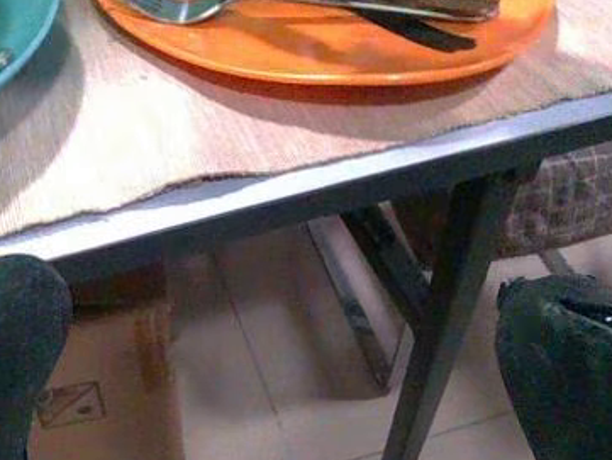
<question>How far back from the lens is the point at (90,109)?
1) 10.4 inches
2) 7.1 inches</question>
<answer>1)</answer>
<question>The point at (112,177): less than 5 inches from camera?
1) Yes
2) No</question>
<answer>2)</answer>
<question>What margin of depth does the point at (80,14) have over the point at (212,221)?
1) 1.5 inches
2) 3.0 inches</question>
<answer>2)</answer>
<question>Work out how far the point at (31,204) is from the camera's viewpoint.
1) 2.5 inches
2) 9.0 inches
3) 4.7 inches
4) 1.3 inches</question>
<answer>2)</answer>
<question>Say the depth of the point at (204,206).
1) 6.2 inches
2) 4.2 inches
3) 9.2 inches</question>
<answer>3)</answer>
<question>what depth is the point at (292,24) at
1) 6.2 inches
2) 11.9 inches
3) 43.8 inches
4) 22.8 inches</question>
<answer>2)</answer>
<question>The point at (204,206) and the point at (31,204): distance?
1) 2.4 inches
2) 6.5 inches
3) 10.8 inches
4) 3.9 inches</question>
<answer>1)</answer>
